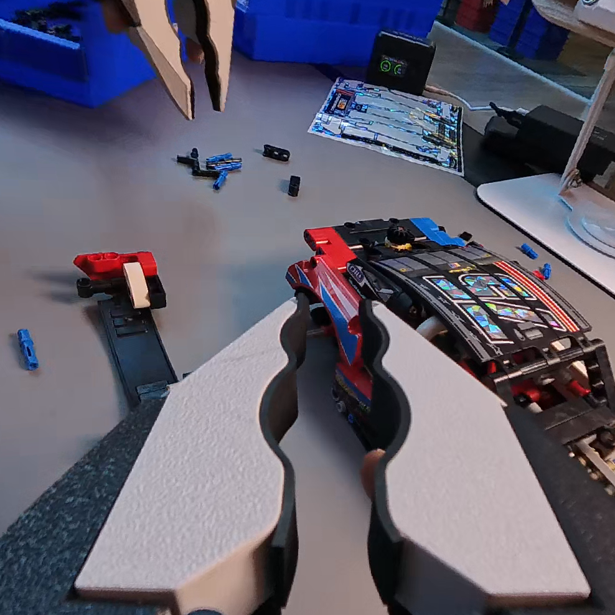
distance camera to the black strip assembly at (129,315): 0.270 metres
distance camera to the car model at (452,322): 0.204 metres
distance camera to point (188,589): 0.061 metres
distance camera to point (279,87): 0.598 metres
distance camera to point (159,506): 0.073 metres
distance camera to point (206,248): 0.335 metres
point (595,56) vs point (302,592) nearer: point (302,592)
